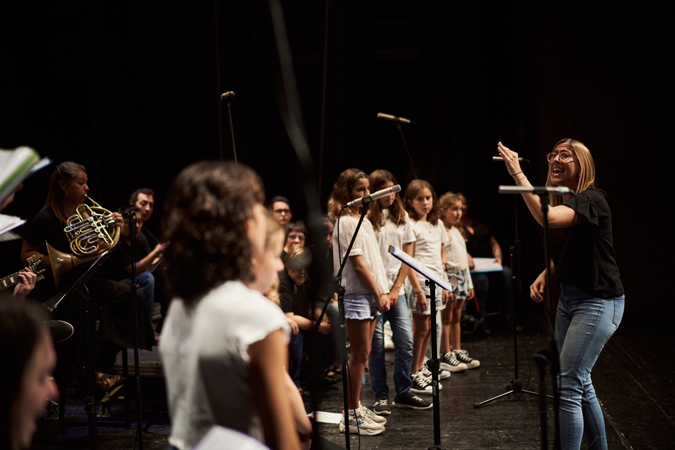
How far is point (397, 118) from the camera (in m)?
6.369
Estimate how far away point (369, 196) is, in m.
3.262
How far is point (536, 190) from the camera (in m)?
2.318
